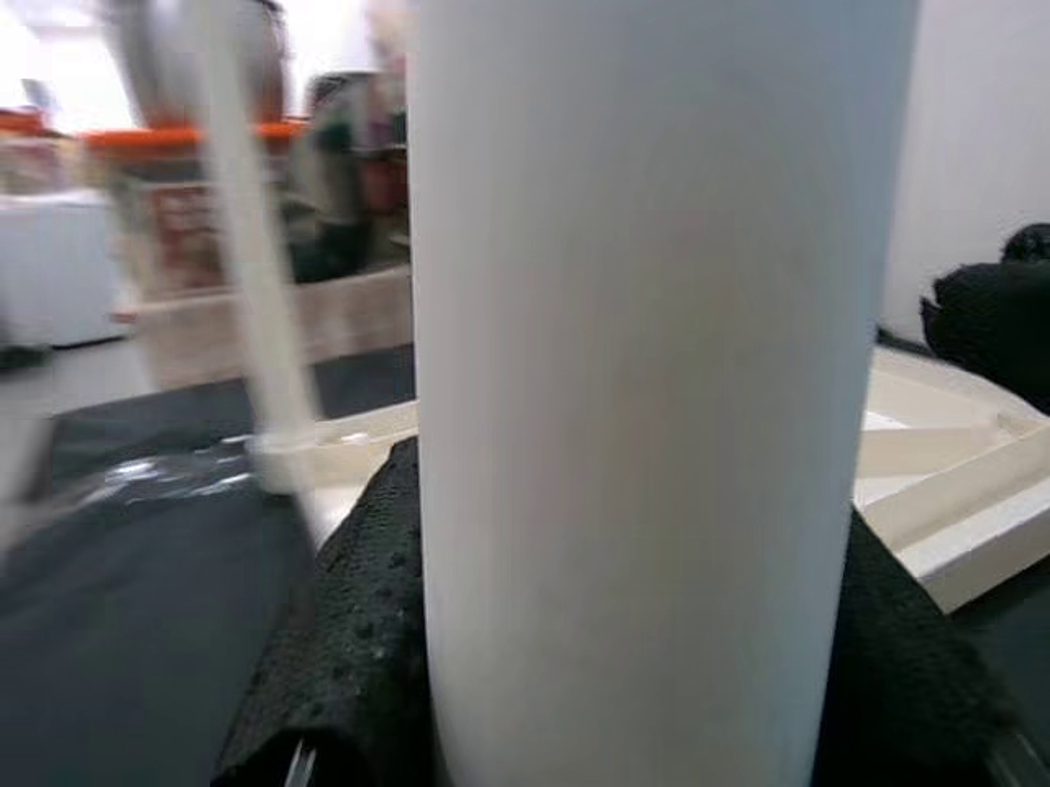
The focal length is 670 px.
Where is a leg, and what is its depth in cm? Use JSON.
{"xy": [648, 377], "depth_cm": 5.7}
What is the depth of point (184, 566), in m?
0.38
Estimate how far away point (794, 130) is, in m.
0.05
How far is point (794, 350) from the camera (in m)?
0.06
